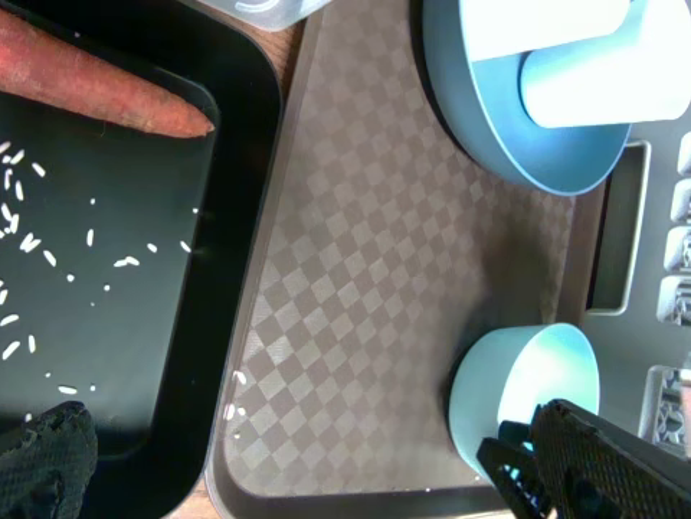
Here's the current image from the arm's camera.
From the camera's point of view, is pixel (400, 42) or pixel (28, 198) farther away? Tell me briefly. My answer is pixel (400, 42).
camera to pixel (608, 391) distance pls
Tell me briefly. It's 0.388 m away.
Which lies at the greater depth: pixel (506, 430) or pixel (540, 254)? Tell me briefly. Pixel (540, 254) lies farther out.
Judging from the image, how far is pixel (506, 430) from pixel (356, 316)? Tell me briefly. Close to 0.111 m.
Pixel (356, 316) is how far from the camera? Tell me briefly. It's about 0.261 m away.
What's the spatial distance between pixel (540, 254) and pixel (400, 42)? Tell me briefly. Around 0.196 m.
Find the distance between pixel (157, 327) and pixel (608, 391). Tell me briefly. Close to 0.357 m.
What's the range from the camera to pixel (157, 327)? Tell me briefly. Close to 0.193 m.
